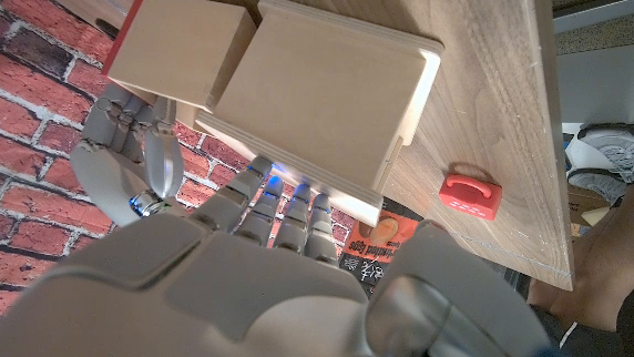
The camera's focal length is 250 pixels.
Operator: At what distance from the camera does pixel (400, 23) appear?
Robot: 163 millimetres
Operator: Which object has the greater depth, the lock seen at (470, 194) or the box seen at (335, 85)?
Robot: The lock
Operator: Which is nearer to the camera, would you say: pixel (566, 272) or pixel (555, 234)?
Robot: Pixel (555, 234)
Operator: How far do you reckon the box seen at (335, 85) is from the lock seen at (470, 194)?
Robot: 248 millimetres
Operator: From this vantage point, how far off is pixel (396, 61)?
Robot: 159 millimetres
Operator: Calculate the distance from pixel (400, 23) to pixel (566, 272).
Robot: 642 millimetres
